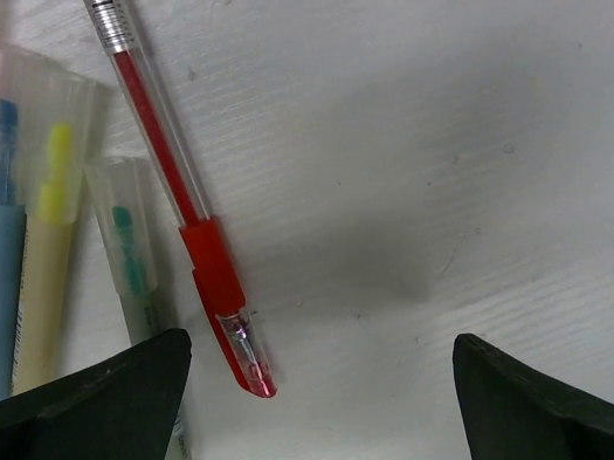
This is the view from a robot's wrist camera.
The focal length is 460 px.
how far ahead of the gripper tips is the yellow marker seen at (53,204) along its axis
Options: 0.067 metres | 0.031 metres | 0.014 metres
0.014 metres
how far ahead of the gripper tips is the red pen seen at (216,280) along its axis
0.008 metres.
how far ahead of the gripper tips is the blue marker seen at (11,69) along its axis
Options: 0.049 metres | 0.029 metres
0.029 metres
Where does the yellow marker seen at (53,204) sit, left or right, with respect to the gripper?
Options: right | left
left
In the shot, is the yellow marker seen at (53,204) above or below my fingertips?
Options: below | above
above
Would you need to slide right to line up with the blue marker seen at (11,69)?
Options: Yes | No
No
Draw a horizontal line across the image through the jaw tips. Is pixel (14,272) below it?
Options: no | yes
no
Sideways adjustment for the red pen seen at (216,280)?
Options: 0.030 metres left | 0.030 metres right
0.030 metres left
